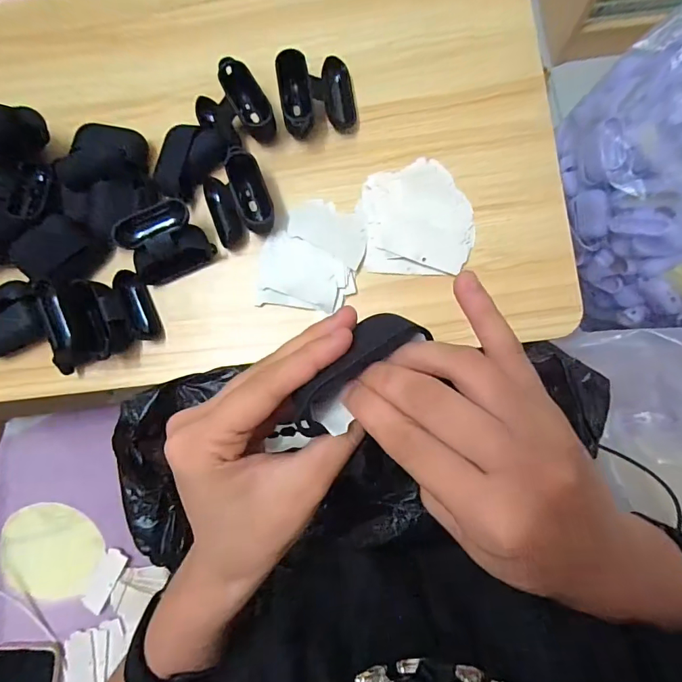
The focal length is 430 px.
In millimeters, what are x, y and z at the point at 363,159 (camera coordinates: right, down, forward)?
(21, -165, 390)

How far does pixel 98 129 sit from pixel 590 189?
0.581 m

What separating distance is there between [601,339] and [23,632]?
0.718 m

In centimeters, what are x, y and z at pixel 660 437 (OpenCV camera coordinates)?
(34.9, 10.6, 47.1)

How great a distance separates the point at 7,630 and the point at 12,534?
10.7cm

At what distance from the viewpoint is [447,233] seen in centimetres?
36.9

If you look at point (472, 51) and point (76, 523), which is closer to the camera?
point (472, 51)

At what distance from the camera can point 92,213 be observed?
0.360m

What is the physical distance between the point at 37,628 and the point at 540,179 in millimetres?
699

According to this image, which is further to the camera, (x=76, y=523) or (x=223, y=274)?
(x=76, y=523)

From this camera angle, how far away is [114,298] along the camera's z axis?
362mm

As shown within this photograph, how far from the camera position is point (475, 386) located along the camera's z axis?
16.3 cm

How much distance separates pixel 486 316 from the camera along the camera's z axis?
6.79 inches

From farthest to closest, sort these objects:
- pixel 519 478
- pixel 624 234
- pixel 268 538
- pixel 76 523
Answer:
pixel 624 234, pixel 76 523, pixel 268 538, pixel 519 478

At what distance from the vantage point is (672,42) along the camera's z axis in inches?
21.30

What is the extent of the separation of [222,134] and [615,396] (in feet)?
1.630

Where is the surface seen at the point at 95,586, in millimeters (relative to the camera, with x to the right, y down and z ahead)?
(-291, 292, 510)

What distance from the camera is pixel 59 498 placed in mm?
548

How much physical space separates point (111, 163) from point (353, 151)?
0.696 ft

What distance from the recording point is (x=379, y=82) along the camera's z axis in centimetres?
38.8

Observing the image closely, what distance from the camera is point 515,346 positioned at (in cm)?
17.0

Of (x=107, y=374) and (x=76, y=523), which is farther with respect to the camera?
(x=76, y=523)

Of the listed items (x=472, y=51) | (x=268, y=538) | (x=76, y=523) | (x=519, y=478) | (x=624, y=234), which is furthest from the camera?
(x=624, y=234)
